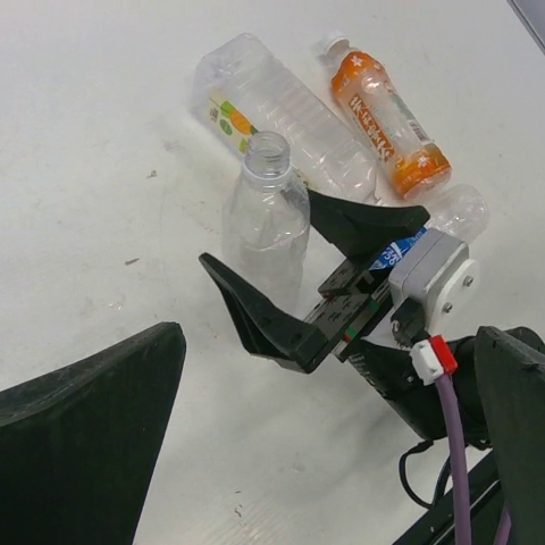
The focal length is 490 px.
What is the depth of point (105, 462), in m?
0.102
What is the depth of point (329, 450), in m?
0.459
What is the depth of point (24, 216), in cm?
42.5
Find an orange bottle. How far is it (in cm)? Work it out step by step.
Position in the image: (412, 159)
Opposite edges: (328, 36), (430, 188)
Size in the image = √((430 − 328)² + (188 − 36)²) = 183 px
True size ≈ 21.8 cm
Depth = focal length × true size / size in the image = 490 × 21.8 / 183 = 58.4 cm
